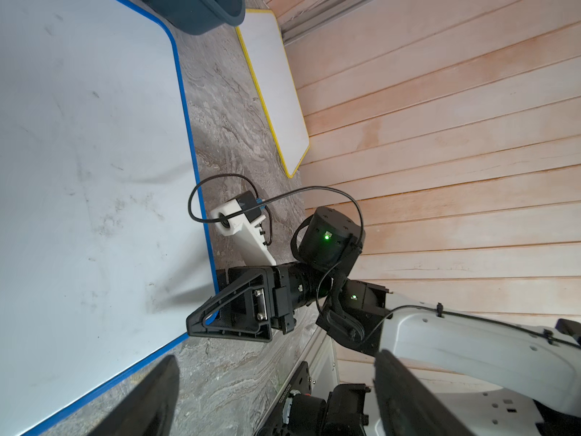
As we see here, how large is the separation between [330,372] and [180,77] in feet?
2.262

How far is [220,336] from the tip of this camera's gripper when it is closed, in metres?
0.140

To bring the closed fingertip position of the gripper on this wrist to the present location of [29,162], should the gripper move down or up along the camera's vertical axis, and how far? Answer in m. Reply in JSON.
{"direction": "up", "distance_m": 0.087}

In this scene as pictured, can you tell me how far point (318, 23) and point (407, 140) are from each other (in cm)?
35.3

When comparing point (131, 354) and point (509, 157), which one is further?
point (509, 157)

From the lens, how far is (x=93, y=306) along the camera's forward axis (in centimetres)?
18.0

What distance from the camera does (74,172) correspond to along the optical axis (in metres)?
0.179

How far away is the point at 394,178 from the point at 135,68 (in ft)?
1.865

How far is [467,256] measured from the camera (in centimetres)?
59.3

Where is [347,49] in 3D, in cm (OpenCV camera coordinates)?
(13.9, -38.8, 61.8)

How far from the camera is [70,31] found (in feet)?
0.615

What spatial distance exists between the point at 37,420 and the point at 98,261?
9.8 centimetres

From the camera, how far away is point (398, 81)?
1.943 feet

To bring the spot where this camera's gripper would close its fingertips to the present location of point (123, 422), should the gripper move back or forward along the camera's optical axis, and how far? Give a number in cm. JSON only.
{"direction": "back", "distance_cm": 3.5}

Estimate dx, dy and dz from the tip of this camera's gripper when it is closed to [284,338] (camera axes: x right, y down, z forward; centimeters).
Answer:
(-0.8, 15.6, 35.2)

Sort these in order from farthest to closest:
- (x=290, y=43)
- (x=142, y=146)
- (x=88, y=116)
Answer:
(x=290, y=43), (x=142, y=146), (x=88, y=116)

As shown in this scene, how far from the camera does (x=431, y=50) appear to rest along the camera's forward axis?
1.842ft

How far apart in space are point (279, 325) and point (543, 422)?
0.276 meters

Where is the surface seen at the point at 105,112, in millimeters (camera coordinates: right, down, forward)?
(-160, -86, 205)

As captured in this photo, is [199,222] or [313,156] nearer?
[199,222]

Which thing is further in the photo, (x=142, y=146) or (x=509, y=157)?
(x=509, y=157)

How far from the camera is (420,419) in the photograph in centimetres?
6.6

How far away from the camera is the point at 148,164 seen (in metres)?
0.236

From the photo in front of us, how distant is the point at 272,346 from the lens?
1.330 feet

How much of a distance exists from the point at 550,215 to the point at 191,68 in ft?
2.343

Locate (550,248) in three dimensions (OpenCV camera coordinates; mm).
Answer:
(539, 59, 535)

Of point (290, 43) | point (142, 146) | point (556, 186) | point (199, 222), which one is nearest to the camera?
point (142, 146)
